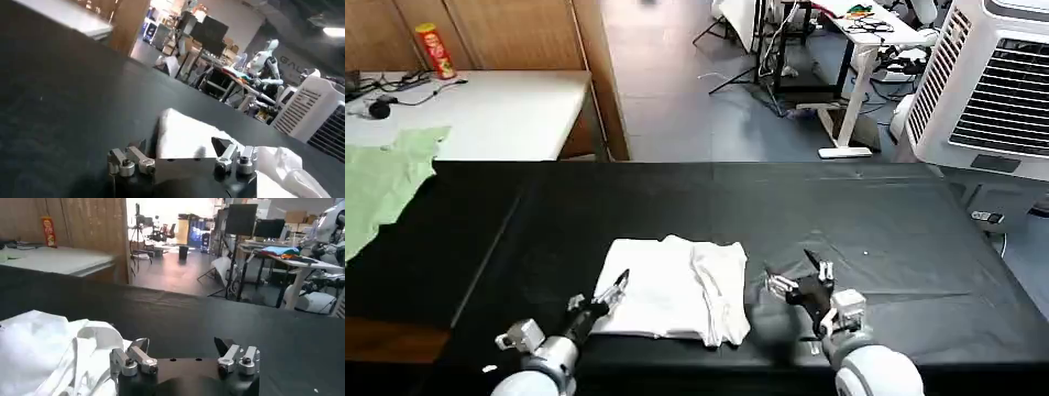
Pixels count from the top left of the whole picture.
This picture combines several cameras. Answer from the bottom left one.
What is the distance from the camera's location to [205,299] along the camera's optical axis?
592 millimetres

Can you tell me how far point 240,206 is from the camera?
1974 millimetres

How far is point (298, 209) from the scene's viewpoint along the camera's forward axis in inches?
231.36

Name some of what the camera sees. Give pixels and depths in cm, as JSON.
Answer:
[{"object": "shirt", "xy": [49, 343], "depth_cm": 30.1}]

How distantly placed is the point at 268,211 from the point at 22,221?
6.78 meters

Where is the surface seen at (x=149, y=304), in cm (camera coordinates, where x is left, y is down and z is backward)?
(7.2, 1.7, -53.6)

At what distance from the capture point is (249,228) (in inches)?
77.44

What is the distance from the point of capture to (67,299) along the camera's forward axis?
1.746 feet

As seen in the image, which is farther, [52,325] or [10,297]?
[10,297]

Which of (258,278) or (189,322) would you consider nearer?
(189,322)

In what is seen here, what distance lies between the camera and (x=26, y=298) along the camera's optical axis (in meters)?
0.51

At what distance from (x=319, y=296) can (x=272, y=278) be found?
4.567 ft

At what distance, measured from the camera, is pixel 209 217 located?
645.9 cm

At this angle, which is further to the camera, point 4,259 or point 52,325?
point 4,259

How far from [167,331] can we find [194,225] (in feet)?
21.84

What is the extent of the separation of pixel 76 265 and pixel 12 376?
30.34 inches

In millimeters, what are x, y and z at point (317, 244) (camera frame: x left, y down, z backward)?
(-1929, -732, -2321)

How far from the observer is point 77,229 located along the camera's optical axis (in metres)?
1.40
